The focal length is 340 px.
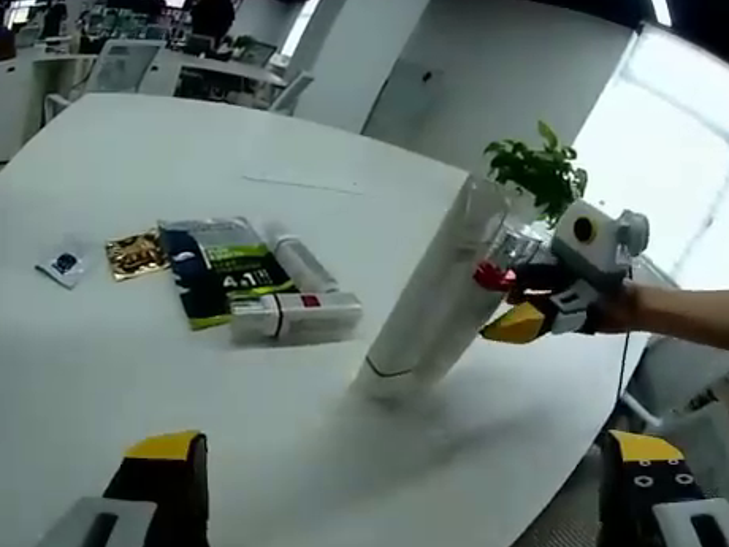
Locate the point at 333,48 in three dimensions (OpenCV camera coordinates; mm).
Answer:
(-326, -1940, 2427)

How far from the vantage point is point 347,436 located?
22.3 cm

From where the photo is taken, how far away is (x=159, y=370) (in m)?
0.20

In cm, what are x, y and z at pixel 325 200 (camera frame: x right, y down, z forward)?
(-6.7, -12.3, 55.8)

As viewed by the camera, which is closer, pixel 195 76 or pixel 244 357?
pixel 244 357

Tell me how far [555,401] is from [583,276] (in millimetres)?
177

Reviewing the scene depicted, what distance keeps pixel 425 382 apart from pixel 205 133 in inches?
26.23

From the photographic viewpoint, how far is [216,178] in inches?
18.73

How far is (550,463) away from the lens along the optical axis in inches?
10.04

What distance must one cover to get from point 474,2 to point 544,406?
4020 millimetres

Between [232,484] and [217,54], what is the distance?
327.5cm

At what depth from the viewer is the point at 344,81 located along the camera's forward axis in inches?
106.42

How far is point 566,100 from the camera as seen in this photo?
2.10m

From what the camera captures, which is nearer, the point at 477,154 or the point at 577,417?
the point at 577,417

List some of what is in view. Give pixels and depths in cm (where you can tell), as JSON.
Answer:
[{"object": "green plant", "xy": [538, 168], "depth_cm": 90.0}, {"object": "gold sachet", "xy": [135, 254], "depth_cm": 27.6}, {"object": "white box", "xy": [297, 316], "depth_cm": 27.1}, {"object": "small white sachet", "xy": [62, 262]}]

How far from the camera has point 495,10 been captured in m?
2.47

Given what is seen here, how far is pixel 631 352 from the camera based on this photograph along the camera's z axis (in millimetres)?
582

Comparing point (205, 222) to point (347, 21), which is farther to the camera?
point (347, 21)
